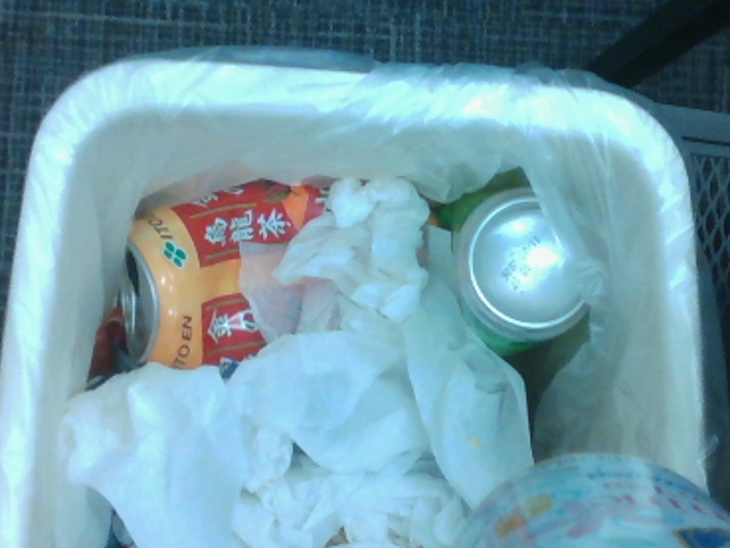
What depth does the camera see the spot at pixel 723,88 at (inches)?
31.7 inches
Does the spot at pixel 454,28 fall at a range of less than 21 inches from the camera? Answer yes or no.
No
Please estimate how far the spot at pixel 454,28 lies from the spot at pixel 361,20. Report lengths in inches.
2.4 inches
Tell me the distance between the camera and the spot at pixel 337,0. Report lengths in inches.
29.8 inches
